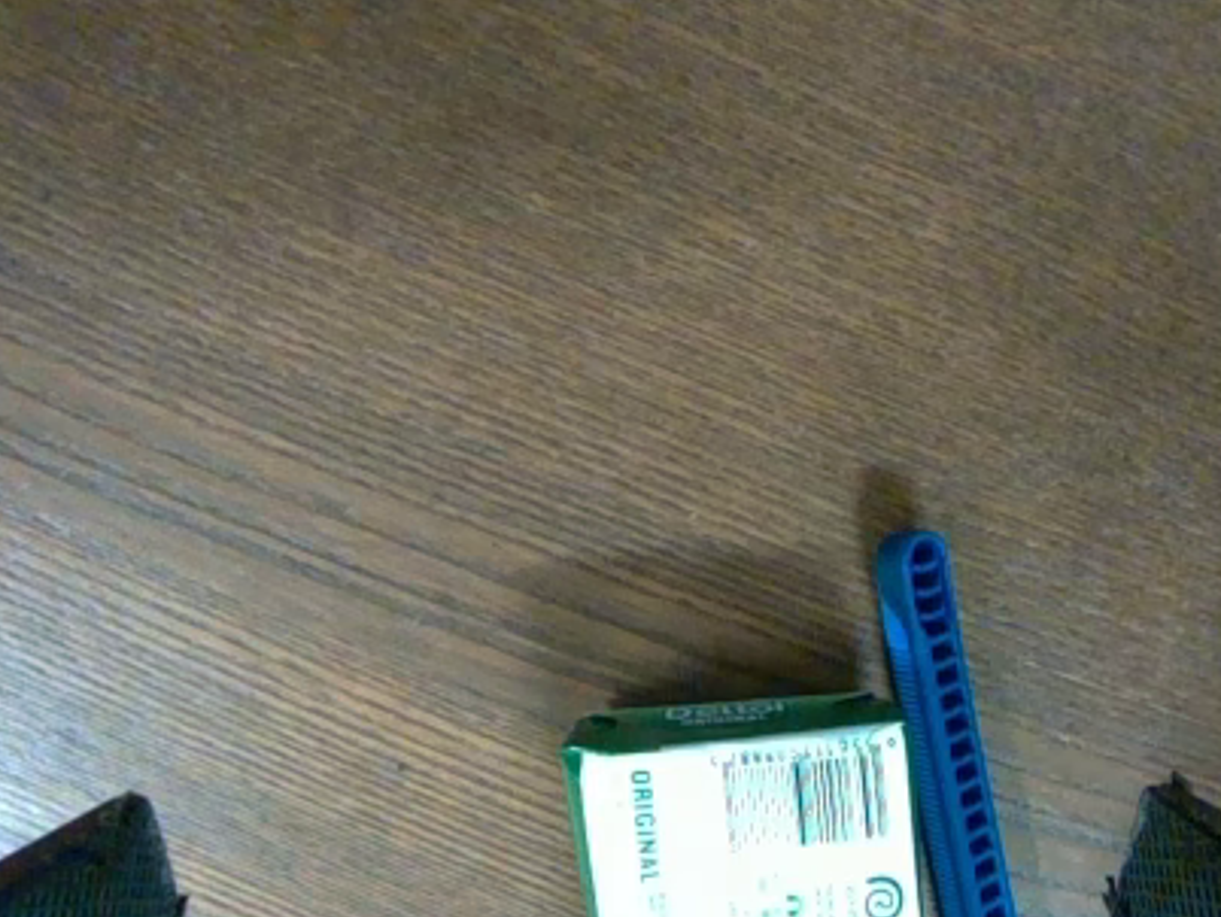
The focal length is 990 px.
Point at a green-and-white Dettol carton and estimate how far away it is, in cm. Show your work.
Pixel: (745, 830)
Edges: (588, 886), (915, 863)
Size in the image = √((915 - 588)² + (886 - 863)²) = 328 px
True size ≈ 5.2 cm
Distance = focal length · true size / size in the image = 990 · 5.2 / 328 = 15.7 cm
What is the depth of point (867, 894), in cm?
15.6
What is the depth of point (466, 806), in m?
0.18
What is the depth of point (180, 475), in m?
0.18
